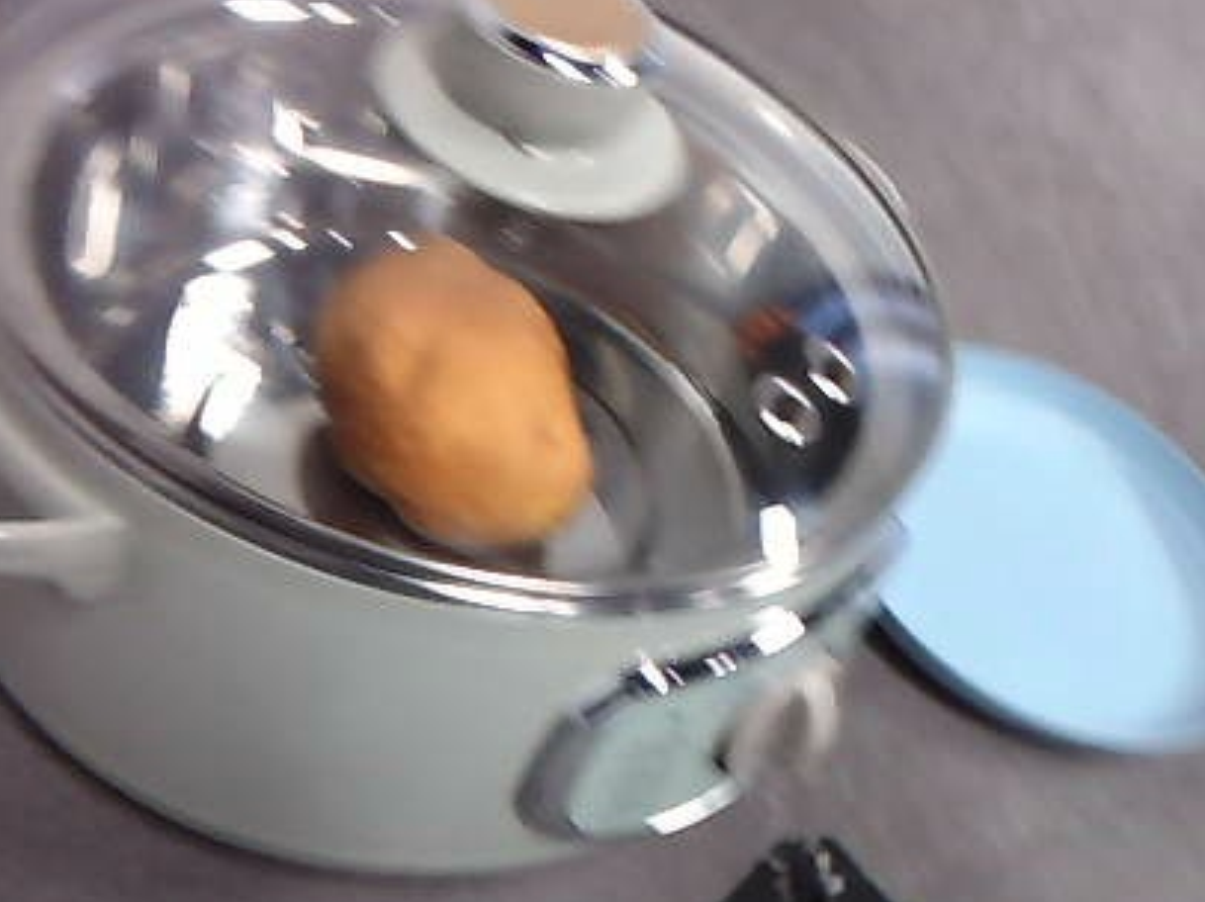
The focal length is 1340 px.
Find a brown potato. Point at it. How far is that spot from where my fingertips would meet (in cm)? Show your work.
Where the fingertips would meet: at (804, 884), depth: about 13.3 cm
Brown potato: at (443, 372), depth: about 33.9 cm
Ahead = object depth - fingertip depth = 33.9 - 13.3 = 20.6 cm
Right of the fingertips: about -9.1 cm
Down from the fingertips: about -8.7 cm
Straight-line distance = sqrt(ahead^2 + right^2 + down^2) = sqrt(20.6^2 + (-9.1)^2 + (-8.7)^2) = 24.1 cm
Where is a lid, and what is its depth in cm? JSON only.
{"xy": [253, 99], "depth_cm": 36.3}
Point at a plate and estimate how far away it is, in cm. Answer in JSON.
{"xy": [1075, 583], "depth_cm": 54.1}
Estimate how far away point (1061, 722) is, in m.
0.487
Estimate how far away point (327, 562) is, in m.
0.252
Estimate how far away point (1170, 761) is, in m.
0.505
